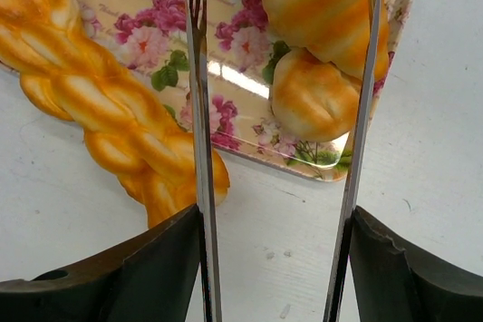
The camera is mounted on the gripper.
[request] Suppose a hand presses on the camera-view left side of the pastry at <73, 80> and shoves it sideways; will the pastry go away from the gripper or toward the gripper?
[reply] toward the gripper
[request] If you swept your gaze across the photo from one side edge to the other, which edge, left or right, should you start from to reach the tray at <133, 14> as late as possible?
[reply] right
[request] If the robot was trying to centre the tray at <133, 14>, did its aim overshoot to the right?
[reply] yes
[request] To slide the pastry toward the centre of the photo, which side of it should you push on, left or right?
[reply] left
